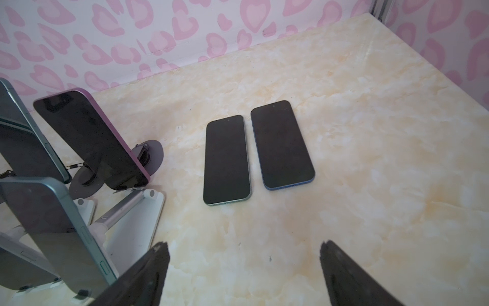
1. Turn this photo 90° to the right: does the blue-edged phone @ <286, 164> end up above or below the teal phone @ <39, 202>?
[1] below
[2] above
1
2. Suppose a coordinate system puts the blue-edged phone @ <286, 164> at a higher x than the teal phone @ <39, 202>. Toward which image side, right or left, does x increase?
[1] right
[2] left
1
3. If the photo is rotated 90 degrees clockwise, which ends up farther left: the purple phone @ <70, 110> or the teal phone @ <39, 202>?
[1] the teal phone
[2] the purple phone
1
4. If the teal phone @ <39, 202> and the blue-edged phone @ <286, 164> were towed in a line straight toward the camera, would the teal phone @ <39, 202> be in front?
[1] yes
[2] no
1
